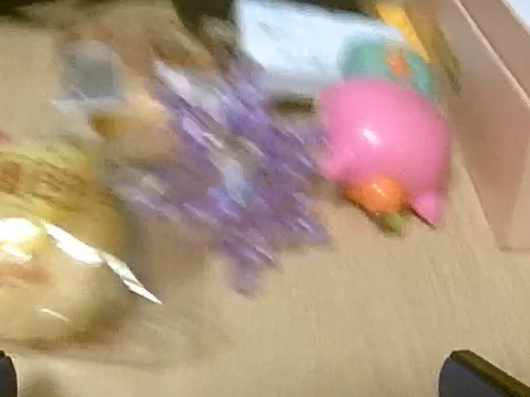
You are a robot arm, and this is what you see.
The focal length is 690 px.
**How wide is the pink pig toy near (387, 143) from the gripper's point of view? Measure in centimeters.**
That'd be about 4.3cm.

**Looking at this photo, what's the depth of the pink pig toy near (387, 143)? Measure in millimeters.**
Its depth is about 226mm.

